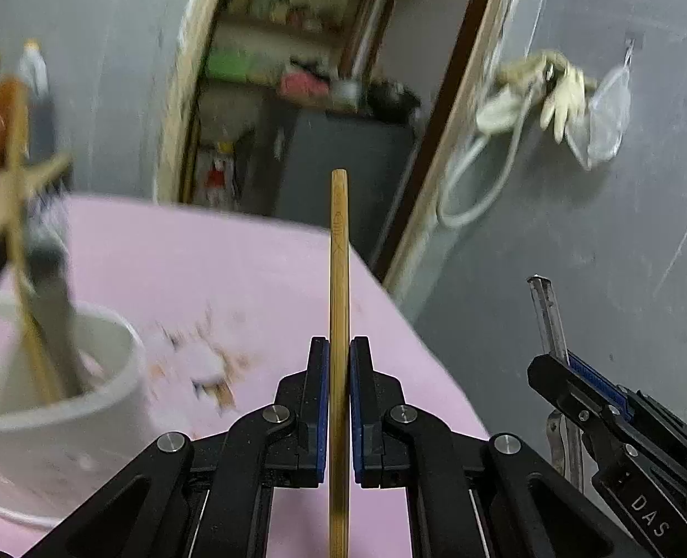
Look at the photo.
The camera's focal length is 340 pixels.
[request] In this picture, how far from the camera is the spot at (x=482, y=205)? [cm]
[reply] Approximately 85.2 cm.
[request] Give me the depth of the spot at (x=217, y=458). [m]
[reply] About 0.067 m from the camera.
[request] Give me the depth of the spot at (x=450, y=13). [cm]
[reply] Somewhere near 98.2 cm.
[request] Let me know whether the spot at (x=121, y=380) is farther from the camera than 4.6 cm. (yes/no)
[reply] Yes
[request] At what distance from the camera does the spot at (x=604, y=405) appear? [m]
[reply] Its depth is about 0.105 m.
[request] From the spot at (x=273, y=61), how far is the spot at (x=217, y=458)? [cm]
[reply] About 206.3 cm apart.
